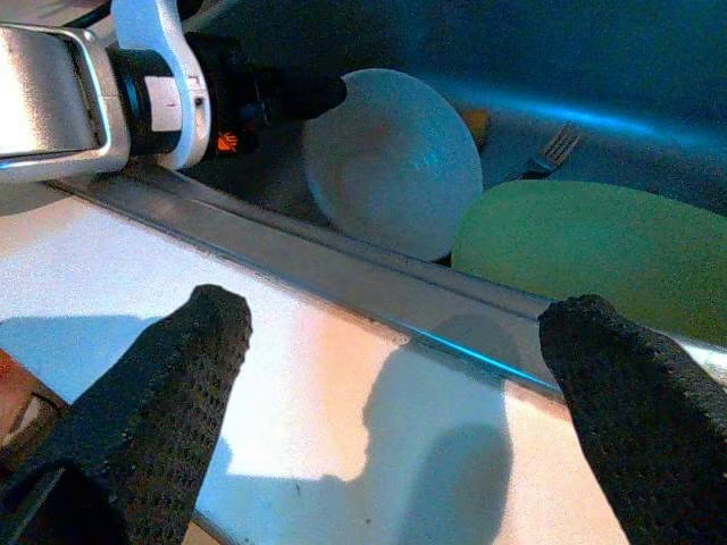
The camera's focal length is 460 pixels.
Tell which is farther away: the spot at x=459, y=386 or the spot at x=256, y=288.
The spot at x=256, y=288, I'd say.
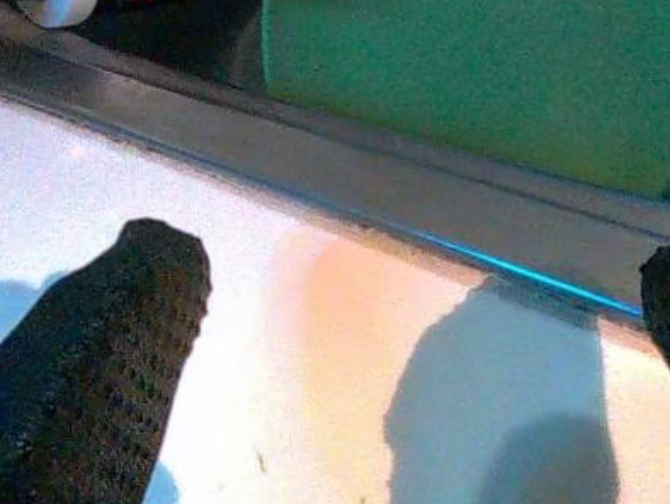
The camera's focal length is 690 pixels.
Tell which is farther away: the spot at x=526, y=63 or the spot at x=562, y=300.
The spot at x=526, y=63, I'd say.
